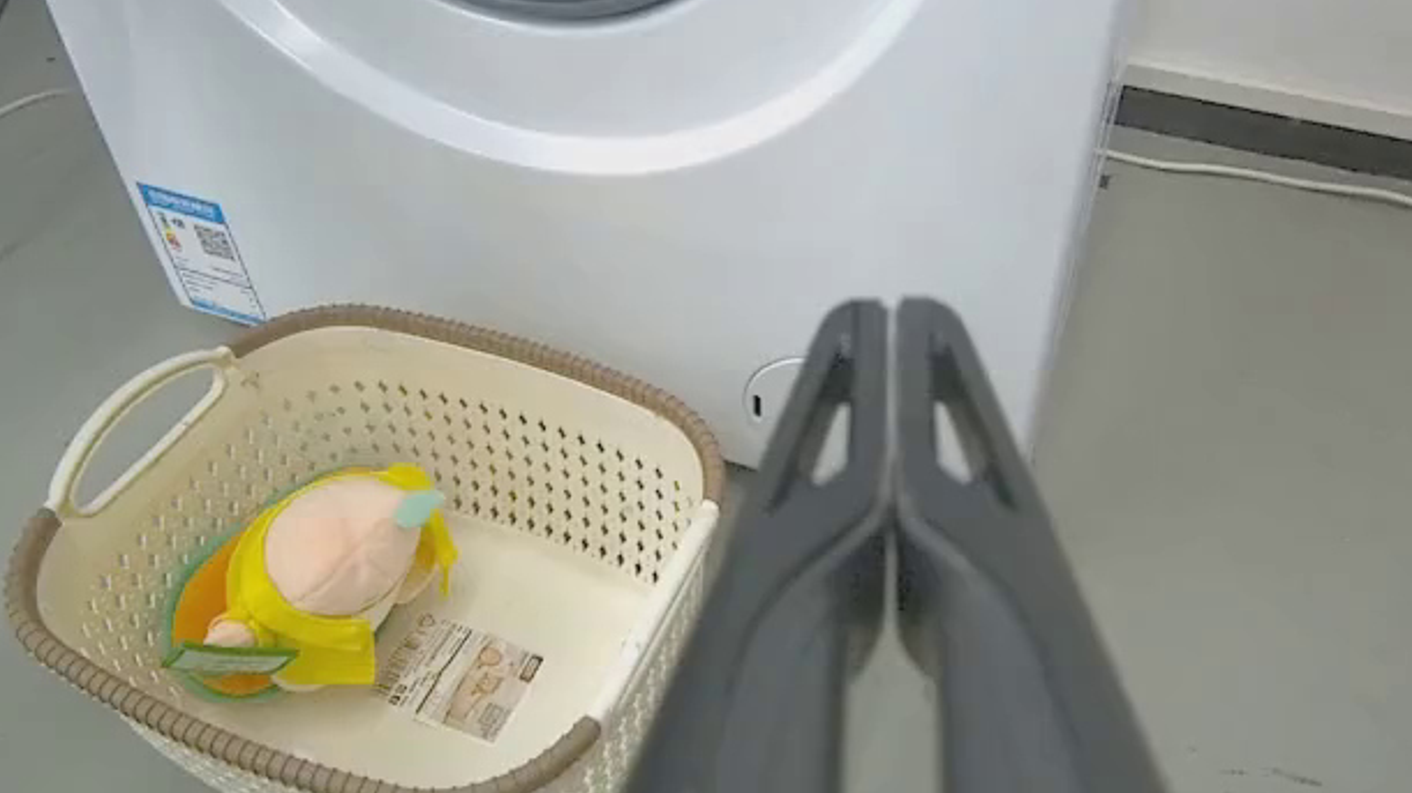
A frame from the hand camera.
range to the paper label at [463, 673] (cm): 62
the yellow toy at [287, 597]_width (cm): 10
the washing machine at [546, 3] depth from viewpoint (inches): 22
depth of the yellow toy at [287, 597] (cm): 52
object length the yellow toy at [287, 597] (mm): 144
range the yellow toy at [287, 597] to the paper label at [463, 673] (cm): 13
